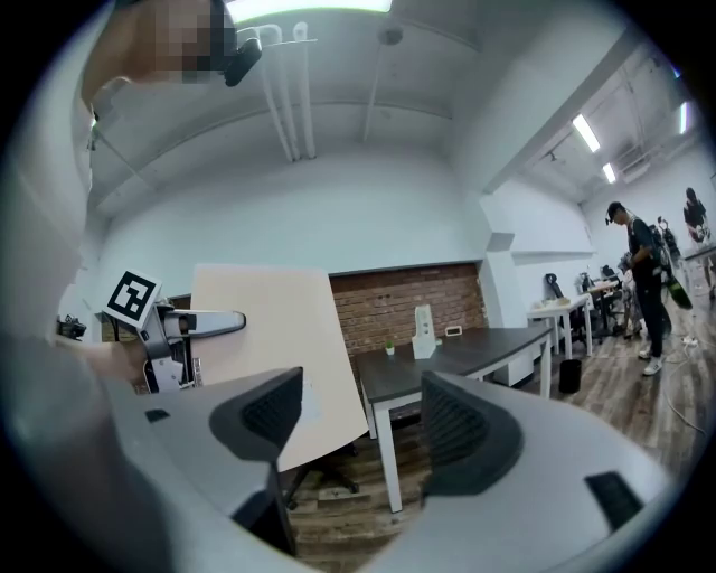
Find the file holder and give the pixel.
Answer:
[423,332]

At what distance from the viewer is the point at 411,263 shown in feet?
4.598

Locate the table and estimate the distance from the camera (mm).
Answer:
(480, 349), 791 mm

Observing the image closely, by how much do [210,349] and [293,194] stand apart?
1632 mm

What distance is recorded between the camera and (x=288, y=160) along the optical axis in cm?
150.4

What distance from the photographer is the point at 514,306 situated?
1.388 metres

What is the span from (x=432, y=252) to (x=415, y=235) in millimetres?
217

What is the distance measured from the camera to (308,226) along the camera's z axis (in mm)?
1364

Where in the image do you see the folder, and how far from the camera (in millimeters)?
(275, 359), 219 millimeters

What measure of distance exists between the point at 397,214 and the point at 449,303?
986 mm

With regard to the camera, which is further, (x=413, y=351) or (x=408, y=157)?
(x=408, y=157)

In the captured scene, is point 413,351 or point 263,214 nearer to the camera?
point 413,351

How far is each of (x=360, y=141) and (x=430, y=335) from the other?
223.1 centimetres

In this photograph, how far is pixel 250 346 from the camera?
204 mm

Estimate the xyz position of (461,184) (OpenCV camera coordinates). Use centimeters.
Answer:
(122.8, -124.2, 168.3)

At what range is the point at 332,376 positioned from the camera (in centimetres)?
26.1

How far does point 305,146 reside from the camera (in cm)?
139.8

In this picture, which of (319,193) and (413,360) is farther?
(319,193)

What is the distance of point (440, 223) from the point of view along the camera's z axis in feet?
5.043

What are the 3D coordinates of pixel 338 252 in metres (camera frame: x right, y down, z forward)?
(-0.177, -0.276, 1.346)
